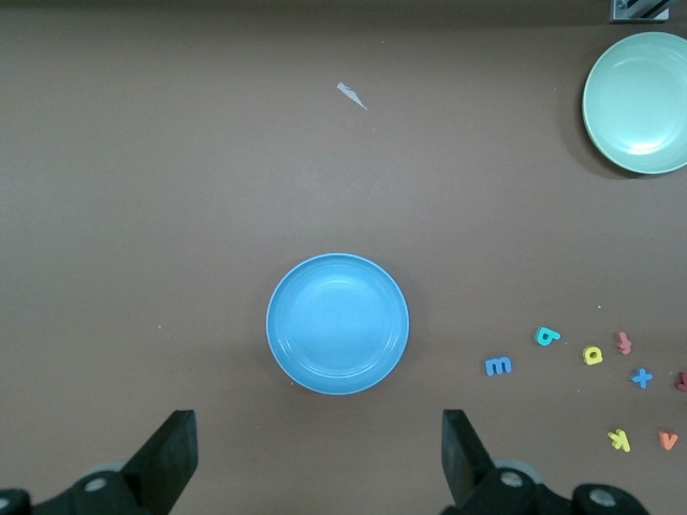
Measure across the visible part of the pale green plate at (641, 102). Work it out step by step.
Physical size ≈ 19.2 cm
Opposite edges: (634, 34), (634, 172)
Size in pixels = 172 - 34 = 138 px
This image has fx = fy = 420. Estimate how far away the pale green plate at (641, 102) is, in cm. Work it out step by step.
Distance = focal length · physical size / size in pixels = 420 · 19.2 / 138 = 58.4 cm
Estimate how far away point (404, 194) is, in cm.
59.8
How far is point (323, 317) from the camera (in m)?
0.59
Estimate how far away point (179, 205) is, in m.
0.59
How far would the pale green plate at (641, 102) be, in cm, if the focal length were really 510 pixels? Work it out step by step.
Distance = focal length · physical size / size in pixels = 510 · 19.2 / 138 = 71.0 cm
